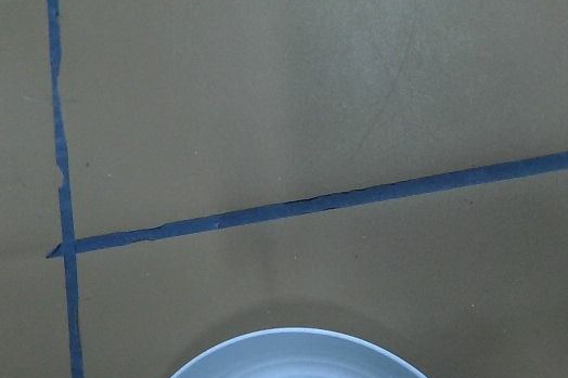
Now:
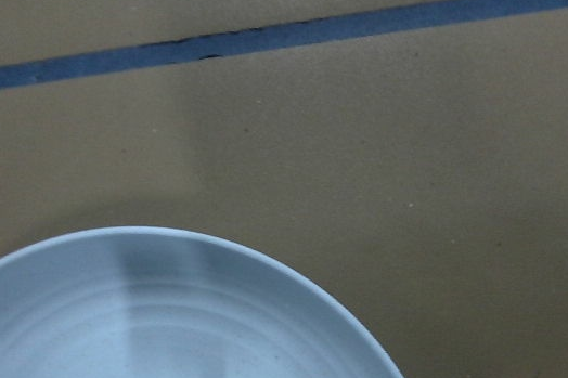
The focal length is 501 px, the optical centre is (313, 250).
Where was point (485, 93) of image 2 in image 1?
[520, 227]
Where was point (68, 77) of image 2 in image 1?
[239, 225]
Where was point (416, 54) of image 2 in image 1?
[471, 202]
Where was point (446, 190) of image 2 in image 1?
[496, 294]
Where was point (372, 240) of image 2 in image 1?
[446, 330]
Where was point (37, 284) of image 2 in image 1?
[228, 363]
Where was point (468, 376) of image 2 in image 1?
out of view
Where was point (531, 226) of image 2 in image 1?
[560, 319]
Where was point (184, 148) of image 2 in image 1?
[316, 269]
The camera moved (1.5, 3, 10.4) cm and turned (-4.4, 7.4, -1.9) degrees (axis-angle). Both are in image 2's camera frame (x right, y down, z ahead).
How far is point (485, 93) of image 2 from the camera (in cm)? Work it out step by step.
Match in image 1: (520, 227)
Lens distortion: small
Corrected for the turn = (520, 227) rotated by (4.4, -7.4, 1.9) degrees = (450, 196)
Shift in y = 196 − 93 = 103 px
Pixels from centre = 196 − 250 = -54 px
Depth = (focal length × move down − pixels from centre × move ahead) ÷ shift = (501 × 3 − (-54) × 10.4) ÷ 103 = (1503 − (-561.6)) ÷ 103 = 2064.6 ÷ 103 = 20.0 cm
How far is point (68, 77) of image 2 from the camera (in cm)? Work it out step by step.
Match in image 1: (239, 225)
Lens distortion: small
Corrected for the turn = (239, 225) rotated by (4.4, -7.4, 1.9) degrees = (172, 181)
Shift in x = 172 − 68 = 104 px
Pixels from centre = 172 − 313 = -141 px
Depth = (focal length × move right − pixels from centre × move ahead) ÷ shift = (501 × 1.5 − (-141) × 10.4) ÷ 104 = (751.5 − (-1466.4)) ÷ 104 = 2217.9 ÷ 104 = 21.3 cm
